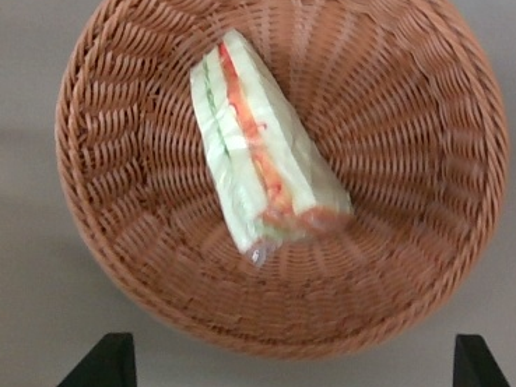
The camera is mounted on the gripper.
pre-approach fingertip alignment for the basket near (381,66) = right: 2 inches / up: 3 inches
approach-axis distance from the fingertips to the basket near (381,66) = 9 inches
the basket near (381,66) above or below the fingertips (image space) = above
